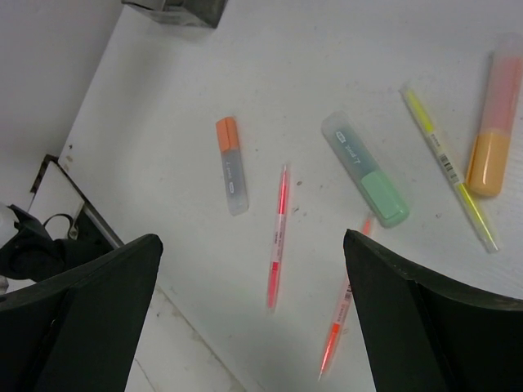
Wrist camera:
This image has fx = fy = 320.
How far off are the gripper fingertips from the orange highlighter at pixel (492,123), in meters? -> 0.198 m
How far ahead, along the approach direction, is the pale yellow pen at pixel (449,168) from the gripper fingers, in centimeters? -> 9.4 cm
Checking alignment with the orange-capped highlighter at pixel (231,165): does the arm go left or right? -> left
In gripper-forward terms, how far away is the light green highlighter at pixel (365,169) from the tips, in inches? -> 4.5 in
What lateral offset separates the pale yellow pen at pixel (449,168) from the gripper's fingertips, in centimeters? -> right: 14.9 cm
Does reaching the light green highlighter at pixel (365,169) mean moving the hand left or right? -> right
